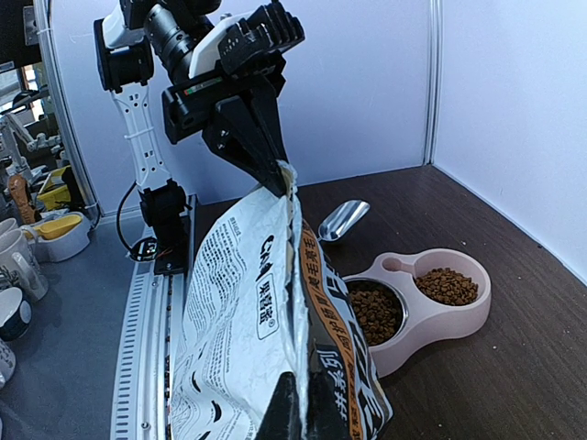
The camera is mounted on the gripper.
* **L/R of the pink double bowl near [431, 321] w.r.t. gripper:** right
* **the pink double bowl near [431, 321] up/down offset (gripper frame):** down 18.9 centimetres
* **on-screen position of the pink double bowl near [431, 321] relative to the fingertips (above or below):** above
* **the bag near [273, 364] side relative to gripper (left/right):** left
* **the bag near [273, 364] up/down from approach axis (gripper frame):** down 2.5 centimetres
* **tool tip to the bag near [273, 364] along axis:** 2.9 centimetres
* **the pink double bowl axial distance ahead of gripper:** 22.5 centimetres
